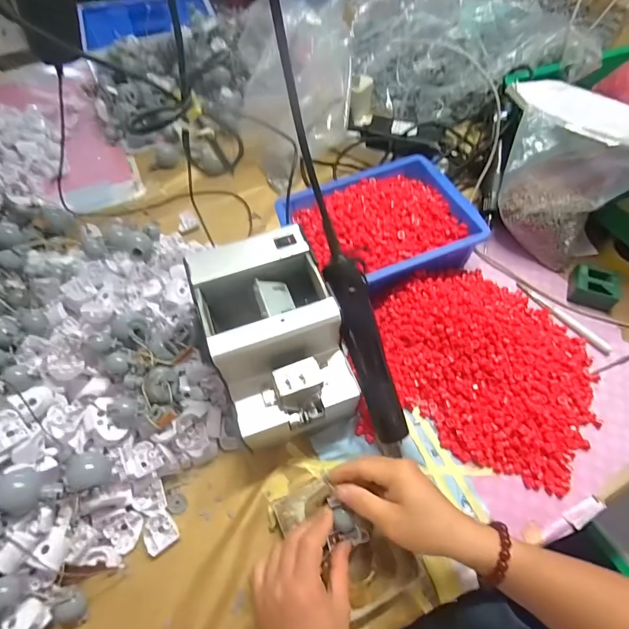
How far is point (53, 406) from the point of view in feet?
1.28

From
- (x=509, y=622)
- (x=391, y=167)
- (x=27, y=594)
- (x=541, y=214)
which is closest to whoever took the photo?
(x=27, y=594)

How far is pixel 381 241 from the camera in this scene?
0.50 meters

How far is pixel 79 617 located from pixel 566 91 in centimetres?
91.7

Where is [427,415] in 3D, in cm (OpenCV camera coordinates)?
(13.0, 11.7, 44.4)

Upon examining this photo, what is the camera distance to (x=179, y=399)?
17.08 inches

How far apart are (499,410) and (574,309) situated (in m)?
0.21

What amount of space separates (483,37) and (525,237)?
37.9 cm

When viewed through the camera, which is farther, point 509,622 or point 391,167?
point 391,167

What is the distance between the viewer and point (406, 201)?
0.54 meters

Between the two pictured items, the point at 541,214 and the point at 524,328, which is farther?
the point at 541,214

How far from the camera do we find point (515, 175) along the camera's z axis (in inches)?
20.96

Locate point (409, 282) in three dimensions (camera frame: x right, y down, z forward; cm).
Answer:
(12.4, -4.1, 50.0)

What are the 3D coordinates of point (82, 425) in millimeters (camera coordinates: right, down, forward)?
(-236, 112, 392)

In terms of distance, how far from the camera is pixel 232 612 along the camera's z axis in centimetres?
35.7

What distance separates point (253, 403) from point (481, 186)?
0.50 m

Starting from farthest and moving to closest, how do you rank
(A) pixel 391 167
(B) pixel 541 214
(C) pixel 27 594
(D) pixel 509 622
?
(A) pixel 391 167, (B) pixel 541 214, (D) pixel 509 622, (C) pixel 27 594

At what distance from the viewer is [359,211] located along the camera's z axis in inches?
20.63

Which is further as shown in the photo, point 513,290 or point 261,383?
point 513,290

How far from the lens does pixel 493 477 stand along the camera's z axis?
1.351 feet

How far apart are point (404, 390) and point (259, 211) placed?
0.37 meters

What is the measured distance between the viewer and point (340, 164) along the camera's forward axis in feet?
2.26

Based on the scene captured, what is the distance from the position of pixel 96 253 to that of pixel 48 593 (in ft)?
1.25
